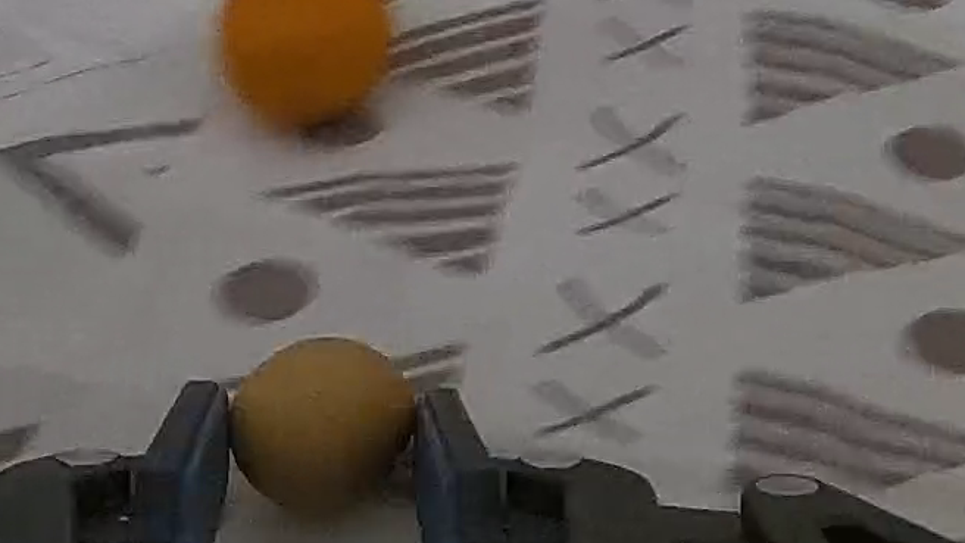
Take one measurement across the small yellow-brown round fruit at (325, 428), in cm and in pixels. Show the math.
Physical size ~ 2.1 cm
Endpoints: (262, 364), (380, 483)
Size in pixels = sqrt((380 - 262)**2 + (483 - 364)**2) = 168 px
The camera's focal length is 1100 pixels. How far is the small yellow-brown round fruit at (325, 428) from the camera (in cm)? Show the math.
Distance = focal length * physical size / size in pixels = 1100 * 2.1 / 168 = 13.8 cm
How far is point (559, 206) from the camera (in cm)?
21.0
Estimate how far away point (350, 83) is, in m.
0.231
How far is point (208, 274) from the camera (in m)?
0.212
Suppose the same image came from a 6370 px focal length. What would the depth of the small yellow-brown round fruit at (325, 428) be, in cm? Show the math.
Distance = focal length * physical size / size in pixels = 6370 * 2.1 / 168 = 79.6 cm
